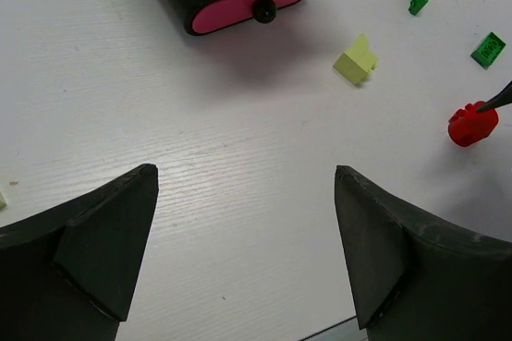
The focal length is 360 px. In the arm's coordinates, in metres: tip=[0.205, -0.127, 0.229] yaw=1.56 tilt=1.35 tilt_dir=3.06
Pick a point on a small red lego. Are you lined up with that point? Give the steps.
Small red lego: at (469, 127)
Spot straight below the gripper: (184, 249)
Error right in the picture ≈ 0.337 m
Error up in the picture ≈ 0.156 m
Picture right, in the arm's axes = (cos(yaw), sin(yaw)) = (cos(1.56), sin(1.56)) = (0.011, 1.000)
Picture up, in the arm's axes = (-sin(yaw), cos(yaw)) = (-1.000, 0.011)
Move = error right × picture right + error up × picture up = 0.337 × (0.011, 1.000) + 0.156 × (-1.000, 0.011) = (-0.152, 0.339) m
Goal = tip + move = (0.205, -0.127) + (-0.152, 0.339) = (0.053, 0.212) m
Length of the move = √((-0.152)² + 0.339²) = 0.372 m
Lined up (within 0.02 m)? 0.372 ≥ 0.02, so no
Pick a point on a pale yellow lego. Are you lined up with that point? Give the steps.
Pale yellow lego: at (358, 61)
Spot straight below the gripper: (184, 249)
Error right in the picture ≈ 0.188 m
Error up in the picture ≈ 0.225 m
Picture right, in the arm's axes = (cos(yaw), sin(yaw)) = (cos(1.56), sin(1.56)) = (0.011, 1.000)
Picture up, in the arm's axes = (-sin(yaw), cos(yaw)) = (-1.000, 0.011)
Move = error right × picture right + error up × picture up = 0.188 × (0.011, 1.000) + 0.225 × (-1.000, 0.011) = (-0.223, 0.190) m
Goal = tip + move = (0.205, -0.127) + (-0.223, 0.190) = (-0.018, 0.063) m
Length of the move = √((-0.223)² + 0.190²) = 0.293 m
Lined up (within 0.02 m)? 0.293 ≥ 0.02, so no
